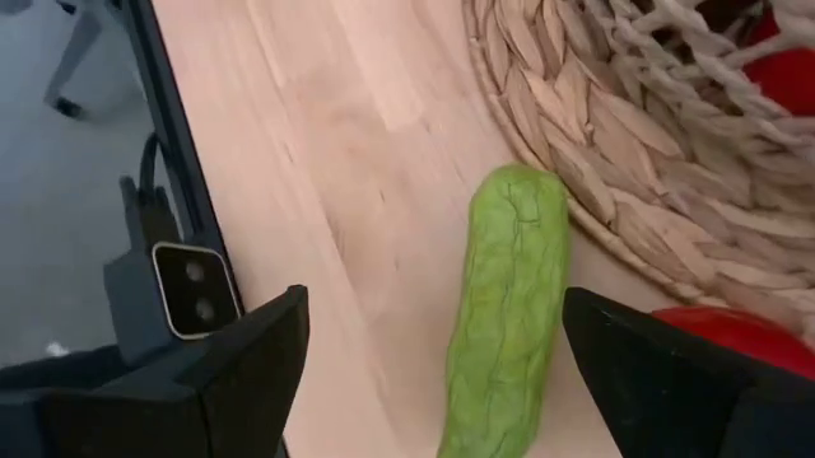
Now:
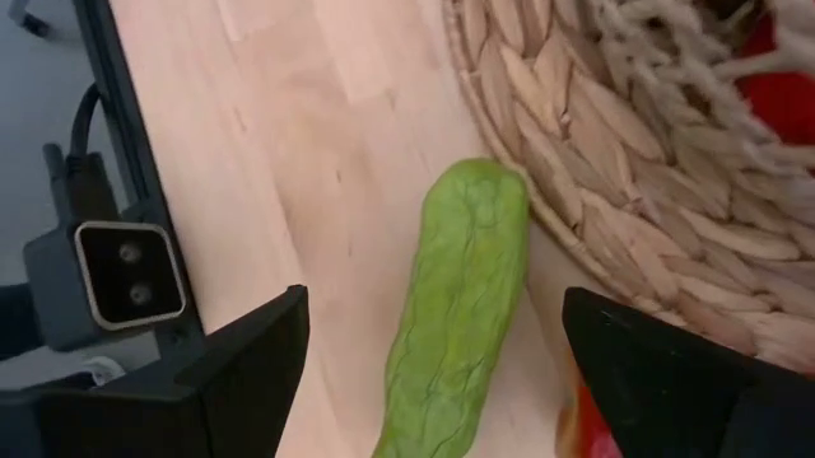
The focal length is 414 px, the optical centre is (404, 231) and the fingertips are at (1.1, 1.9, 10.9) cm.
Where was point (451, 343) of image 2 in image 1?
[508, 333]
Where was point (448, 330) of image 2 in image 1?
[504, 320]
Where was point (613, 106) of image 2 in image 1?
[630, 113]
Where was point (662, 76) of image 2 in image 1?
[676, 76]
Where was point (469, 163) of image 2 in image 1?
[508, 167]
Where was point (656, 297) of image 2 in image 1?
[695, 282]
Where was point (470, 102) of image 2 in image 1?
[500, 120]
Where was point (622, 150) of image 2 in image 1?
[644, 151]
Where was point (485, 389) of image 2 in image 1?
[545, 375]
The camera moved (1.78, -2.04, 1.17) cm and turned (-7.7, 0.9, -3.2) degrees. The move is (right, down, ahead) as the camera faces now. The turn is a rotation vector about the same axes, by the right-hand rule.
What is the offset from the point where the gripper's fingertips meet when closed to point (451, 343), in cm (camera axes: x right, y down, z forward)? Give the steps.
Same point in image 1: (508, 333)
Lens distortion: small
With the camera's turn undone = (508, 333) rotated by (7.7, -0.9, 3.2) degrees = (495, 281)
Parallax in y = 281 - 343 = -62 px
Pixels from centre = 281 - 231 = 50 px
Depth = (focal length · move down - pixels from centre · move ahead) / parallax = (414 · (-2.04) - 50 · 1.17) / (-62) = (-844.56 - 58.5) / (-62) = -903.06 / (-62) = 14.6 cm
Right of the camera = (x - centre x) · depth / focal length = (451 - 404) · 14.6 / 414 = 1.7 cm
Down from the camera = (y - centre y) · depth / focal length = (343 - 231) · 14.6 / 414 = 3.9 cm
From the fingertips = (right, down, depth) - fingertips = (1.7, 3.9, 14.6) - (1.1, 1.9, 10.9) = (0.6, 2.0, 3.7) cm
Between the fingers? no
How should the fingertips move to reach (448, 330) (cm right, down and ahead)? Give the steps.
Same point in image 1: (504, 320)
Lens distortion: small
With the camera's turn undone = (504, 320) rotated by (7.7, -0.9, 3.2) degrees = (492, 268)
Parallax in y = 268 - 330 = -62 px
Pixels from centre = 268 - 231 = 37 px
Depth = (focal length · move down - pixels from centre · move ahead) / parallax = (414 · (-2.04) - 37 · 1.17) / (-62) = (-844.56 - 43.29) / (-62) = -887.85 / (-62) = 14.3 cm
Right of the camera = (x - centre x) · depth / focal length = (448 - 404) · 14.3 / 414 = 1.5 cm
Down from the camera = (y - centre y) · depth / focal length = (330 - 231) · 14.3 / 414 = 3.4 cm
From the fingertips = (right, down, depth) - fingertips = (1.5, 3.4, 14.3) - (1.1, 1.9, 10.9) = (0.4, 1.5, 3.4) cm
Between the fingers? no
